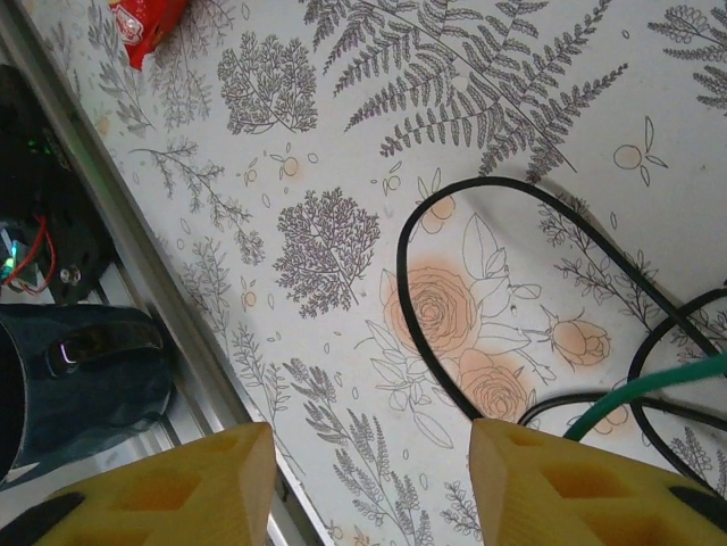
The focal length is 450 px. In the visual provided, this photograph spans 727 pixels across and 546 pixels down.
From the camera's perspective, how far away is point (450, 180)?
0.179 meters

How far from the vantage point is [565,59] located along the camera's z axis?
15.6 cm

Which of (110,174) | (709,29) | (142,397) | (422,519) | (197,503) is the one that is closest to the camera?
(197,503)

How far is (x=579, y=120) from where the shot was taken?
15.5 cm

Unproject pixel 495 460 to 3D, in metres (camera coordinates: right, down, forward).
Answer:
(0.022, 0.033, 0.077)

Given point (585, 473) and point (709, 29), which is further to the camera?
point (709, 29)

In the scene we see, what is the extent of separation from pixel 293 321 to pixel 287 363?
2.2 centimetres

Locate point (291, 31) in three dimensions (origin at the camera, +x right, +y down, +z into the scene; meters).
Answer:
(-0.037, -0.118, 0.215)

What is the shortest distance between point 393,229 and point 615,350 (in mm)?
96

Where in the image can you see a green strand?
(649, 389)

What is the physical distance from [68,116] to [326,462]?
29.9 cm

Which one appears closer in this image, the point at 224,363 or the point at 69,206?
the point at 224,363

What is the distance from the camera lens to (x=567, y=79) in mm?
156

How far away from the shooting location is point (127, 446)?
0.973 ft

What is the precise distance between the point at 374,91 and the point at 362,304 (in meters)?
0.094

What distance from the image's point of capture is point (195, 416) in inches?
10.15

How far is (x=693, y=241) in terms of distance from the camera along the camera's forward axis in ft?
0.460

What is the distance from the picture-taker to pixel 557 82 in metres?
0.158
